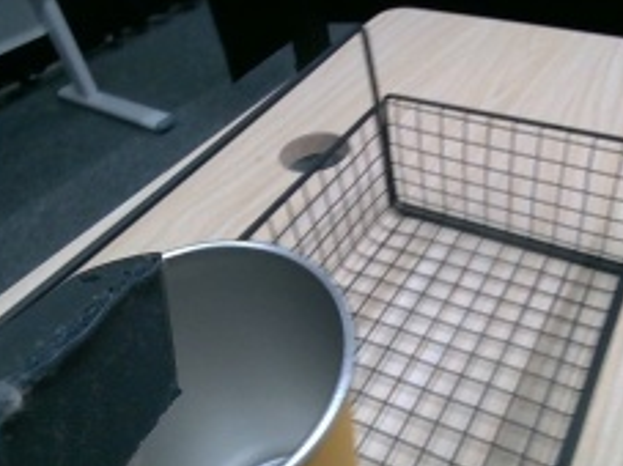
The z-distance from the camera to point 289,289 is 184 mm.
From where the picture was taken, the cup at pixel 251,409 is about 233 mm away.
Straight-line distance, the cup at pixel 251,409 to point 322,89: 325 mm.
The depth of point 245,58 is 1558 mm.
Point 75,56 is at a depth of 1882 mm.
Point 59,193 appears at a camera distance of 1637 mm.
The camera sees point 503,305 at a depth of 291 mm.
